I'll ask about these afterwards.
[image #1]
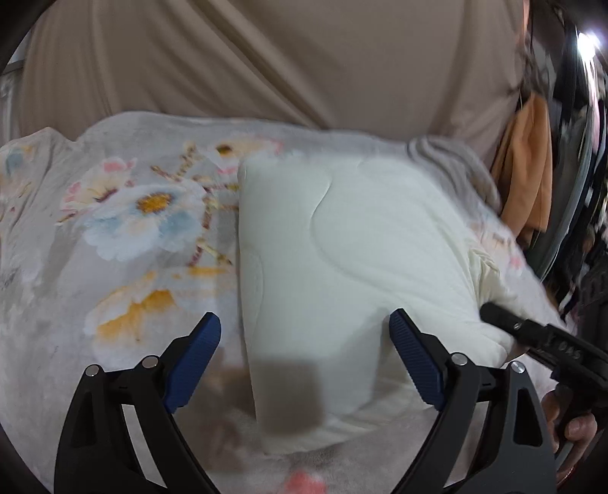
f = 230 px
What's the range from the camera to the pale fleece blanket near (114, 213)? 29.3 centimetres
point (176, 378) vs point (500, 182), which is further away point (500, 182)
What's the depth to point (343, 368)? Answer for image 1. 9.7 centimetres
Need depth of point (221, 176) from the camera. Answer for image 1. 40.3 centimetres
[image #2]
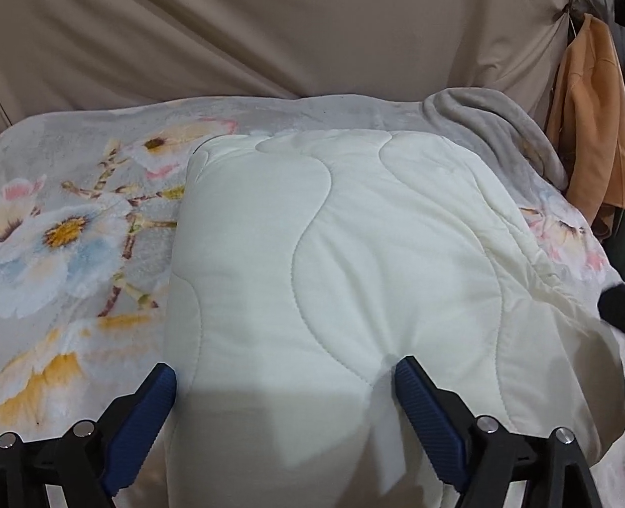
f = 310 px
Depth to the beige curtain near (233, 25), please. 41.1 centimetres
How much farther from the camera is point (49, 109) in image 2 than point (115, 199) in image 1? 9.2 centimetres
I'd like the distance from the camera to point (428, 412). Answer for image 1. 16.0 centimetres
